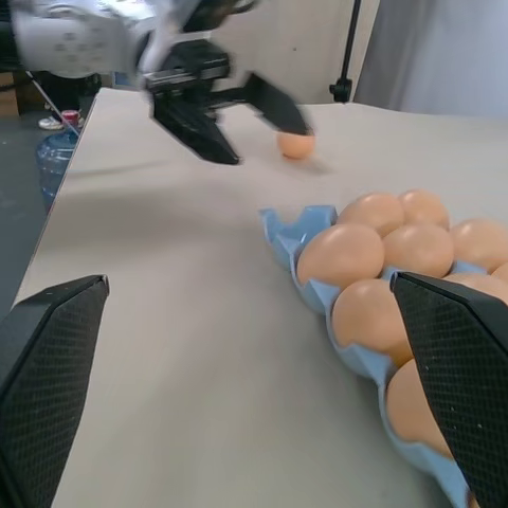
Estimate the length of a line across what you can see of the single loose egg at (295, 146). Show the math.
Physical size ~ 3.9 cm
Edge pixels: (278, 146), (314, 146)
Size in the image = 314 - 278 = 36 px
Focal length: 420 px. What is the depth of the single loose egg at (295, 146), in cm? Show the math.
Depth = focal length * physical size / size in the image = 420 * 3.9 / 36 = 45.5 cm
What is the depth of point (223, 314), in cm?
24.1
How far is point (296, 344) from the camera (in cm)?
22.8
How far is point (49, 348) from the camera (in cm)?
7.0
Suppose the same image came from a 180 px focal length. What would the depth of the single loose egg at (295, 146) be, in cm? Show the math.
Depth = focal length * physical size / size in the image = 180 * 3.9 / 36 = 19.5 cm
